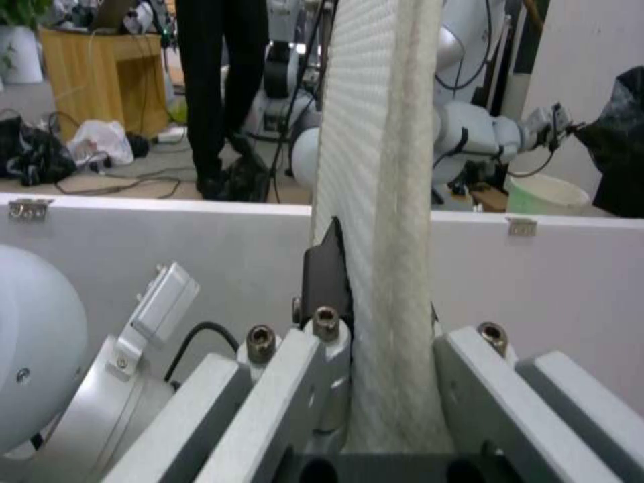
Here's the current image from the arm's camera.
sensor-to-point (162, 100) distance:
2.150 m
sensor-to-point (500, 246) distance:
0.505 m
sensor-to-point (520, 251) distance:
0.512 m
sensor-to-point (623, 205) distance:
1.127 m
